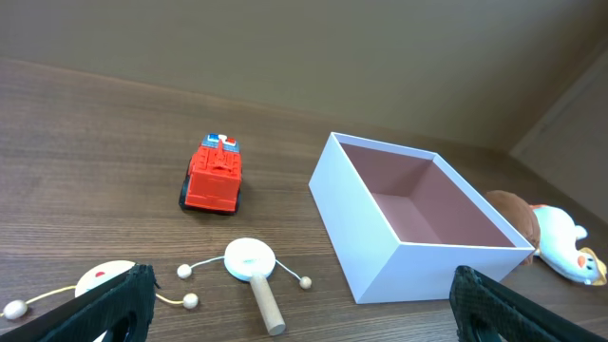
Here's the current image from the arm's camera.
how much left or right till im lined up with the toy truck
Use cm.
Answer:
9.4 cm to the left.
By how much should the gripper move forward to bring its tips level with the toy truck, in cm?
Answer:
19.5 cm.
